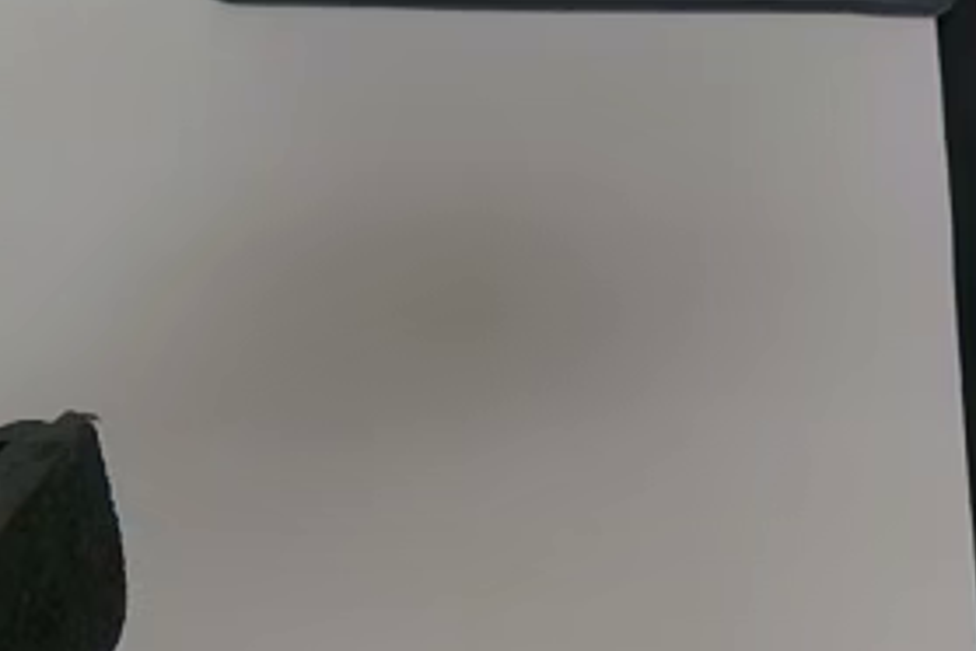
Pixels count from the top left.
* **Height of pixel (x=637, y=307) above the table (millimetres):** 0
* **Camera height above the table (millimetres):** 432
